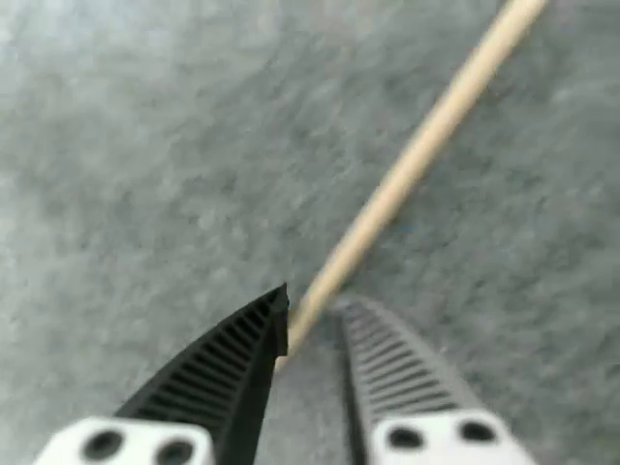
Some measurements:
- For my depth test, please say which of pixel (206, 403) and pixel (2, 141) is the farther object. Answer in a sentence.
- Measured from the camera, the farther of pixel (206, 403) and pixel (2, 141) is pixel (2, 141).
- how far pixel (615, 109) from pixel (2, 141)
(Unit: m) Answer in a sentence.
- The straight-line distance between pixel (615, 109) and pixel (2, 141) is 0.142 m.
- Please tell me the depth of pixel (161, 409) as seen from the camera. (Unit: m) Answer in a sentence.
- The camera sees pixel (161, 409) at a depth of 0.087 m.
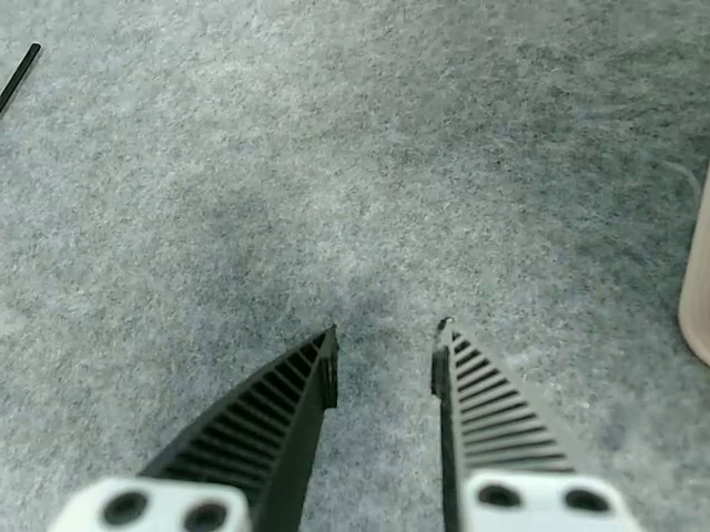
- For my depth test, please say which of pixel (677, 217) and pixel (142, 153) is the farther object. Answer in a sentence.
- Measured from the camera, the farther of pixel (677, 217) and pixel (142, 153) is pixel (142, 153).
- how far pixel (381, 134) from pixel (220, 169)
(Unit: m) Answer in a sentence.
- The straight-line distance between pixel (381, 134) and pixel (220, 169) is 0.078 m.
- Please tell me the depth of pixel (426, 88) as seen from the camera. (Unit: m) Answer in a sentence.
- The camera sees pixel (426, 88) at a depth of 0.209 m.
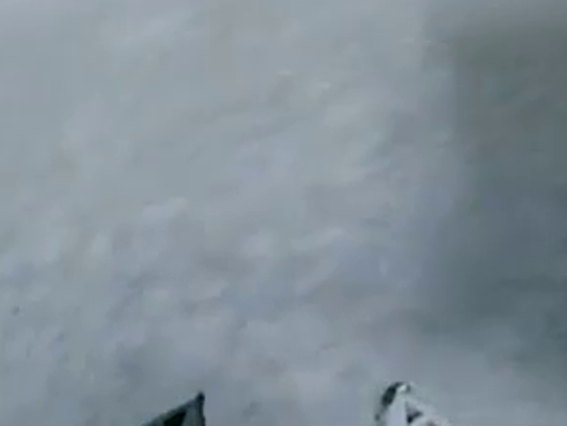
- For my depth test, please say which of pixel (254, 150) and pixel (473, 297) is the farther object. Answer in a sentence.
- Measured from the camera, the farther of pixel (254, 150) and pixel (473, 297) is pixel (254, 150).
- how far pixel (177, 221) from pixel (186, 382)
(Unit: m) Answer in a sentence.
- The straight-line distance between pixel (177, 221) and pixel (186, 382) is 0.075 m.
- Please tell me the depth of pixel (177, 221) as seen from the camera. (Unit: m) Answer in a sentence.
- The camera sees pixel (177, 221) at a depth of 0.349 m.
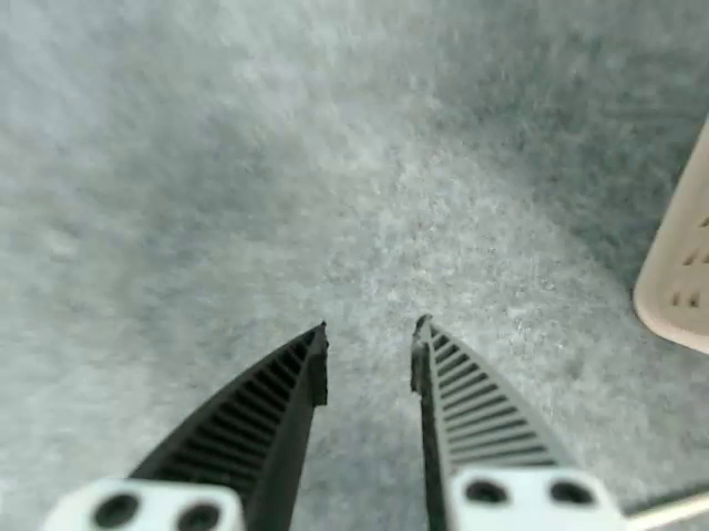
- For my depth test, please say which of pixel (551, 509) and pixel (378, 371) is the farther object. Answer in a sentence.
- Measured from the camera, the farther of pixel (551, 509) and pixel (378, 371) is pixel (378, 371).
- how far pixel (629, 95) from pixel (382, 32)
(Unit: m) Answer in a sentence.
- The straight-line distance between pixel (629, 95) and pixel (382, 32) is 0.111 m.
- Please tell me the depth of pixel (82, 27) as seen from the camera. (Unit: m) Answer in a sentence.
- The camera sees pixel (82, 27) at a depth of 0.263 m.
